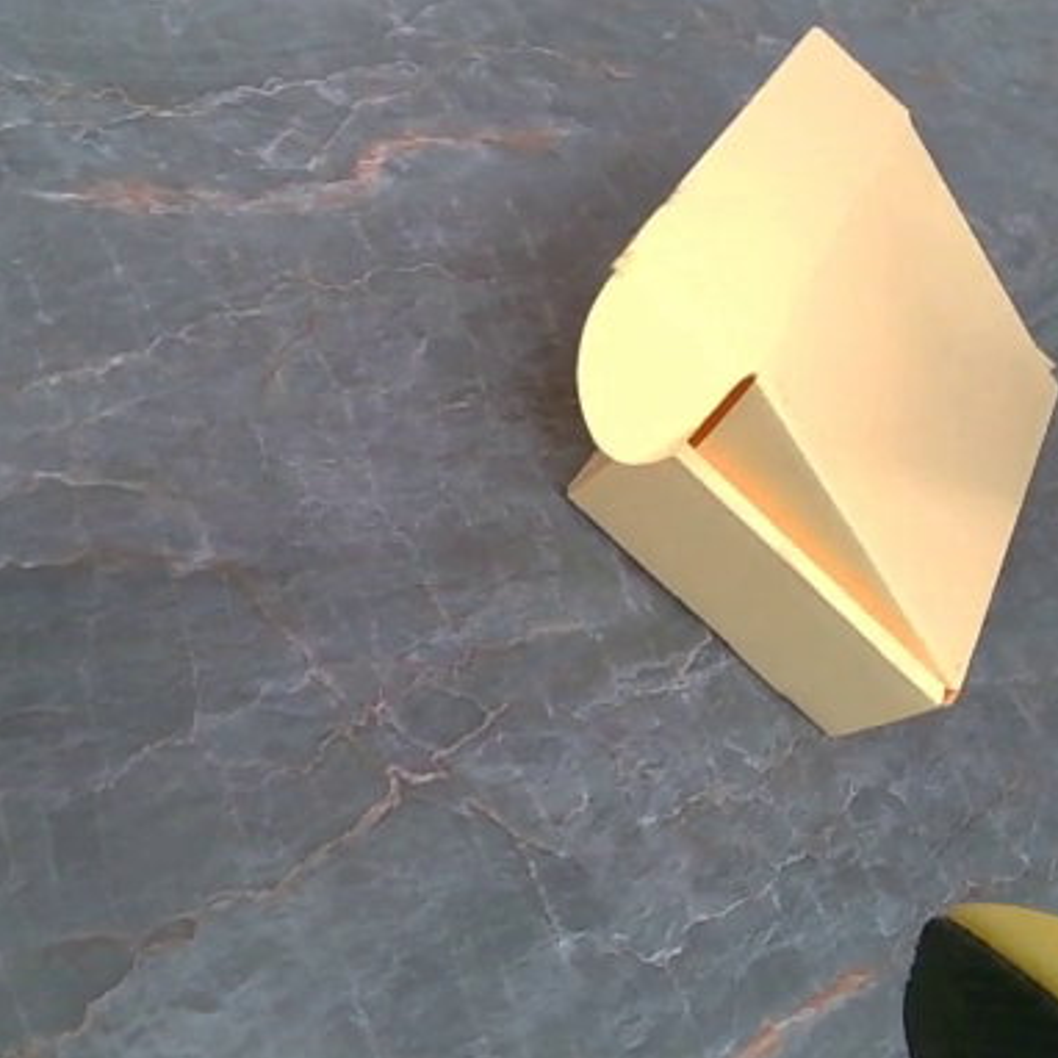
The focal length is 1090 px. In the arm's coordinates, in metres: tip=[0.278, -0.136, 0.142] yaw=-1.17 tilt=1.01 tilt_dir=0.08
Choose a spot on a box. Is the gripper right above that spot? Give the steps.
Box: at (826, 411)
Spot straight below the gripper: (128, 1039)
Offset right in the picture ≈ 0.136 m
Offset up in the picture ≈ 0.136 m
Picture right, in the arm's axes = (cos(yaw), sin(yaw)) = (cos(-1.17), sin(-1.17)) = (0.390, -0.921)
Picture up, in the arm's axes = (-sin(yaw), cos(yaw)) = (0.921, 0.390)
Move = offset right × picture right + offset up × picture up = 0.136 × (0.390, -0.921) + 0.136 × (0.921, 0.390) = (0.178, -0.072) m
Goal = tip + move = (0.278, -0.136) + (0.178, -0.072) = (0.456, -0.208) m
Length of the move = √(0.178² + (-0.072)²) = 0.192 m
Lined up (within 0.02 m)? 0.192 ≥ 0.02, so no
